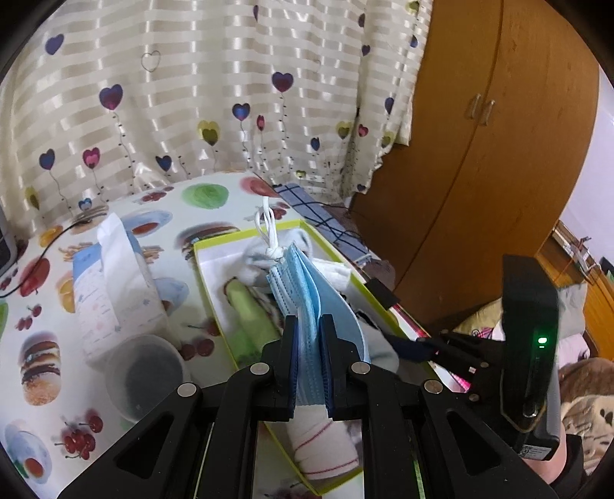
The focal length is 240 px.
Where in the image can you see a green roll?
[250, 314]

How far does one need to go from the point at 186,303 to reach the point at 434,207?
863mm

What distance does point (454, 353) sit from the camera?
149mm

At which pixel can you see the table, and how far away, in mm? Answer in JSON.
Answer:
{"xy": [161, 214], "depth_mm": 338}

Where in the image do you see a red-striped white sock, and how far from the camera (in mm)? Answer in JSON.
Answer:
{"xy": [326, 449], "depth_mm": 121}

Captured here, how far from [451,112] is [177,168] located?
878 millimetres

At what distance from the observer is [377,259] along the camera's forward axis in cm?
85.5

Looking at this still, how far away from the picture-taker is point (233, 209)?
0.376 m

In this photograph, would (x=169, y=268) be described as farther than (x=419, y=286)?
No

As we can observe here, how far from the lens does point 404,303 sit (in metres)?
1.061

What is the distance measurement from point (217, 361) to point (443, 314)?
0.982 m

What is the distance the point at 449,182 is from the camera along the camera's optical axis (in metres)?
0.703

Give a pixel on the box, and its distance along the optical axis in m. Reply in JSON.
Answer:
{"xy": [215, 245], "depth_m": 0.274}

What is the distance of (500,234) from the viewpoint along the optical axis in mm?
602

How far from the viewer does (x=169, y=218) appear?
0.335 m

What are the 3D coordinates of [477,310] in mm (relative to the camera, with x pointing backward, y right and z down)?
(-752, 681, 197)

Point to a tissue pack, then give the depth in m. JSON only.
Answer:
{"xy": [111, 291], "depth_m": 0.139}

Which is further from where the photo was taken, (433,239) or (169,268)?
(433,239)

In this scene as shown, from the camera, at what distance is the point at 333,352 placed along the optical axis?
8.8cm

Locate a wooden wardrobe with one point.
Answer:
(499, 153)

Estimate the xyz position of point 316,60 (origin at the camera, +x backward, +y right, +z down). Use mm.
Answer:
(-507, 28, -586)

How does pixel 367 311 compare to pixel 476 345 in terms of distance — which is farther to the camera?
pixel 367 311

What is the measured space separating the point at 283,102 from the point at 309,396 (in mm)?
712
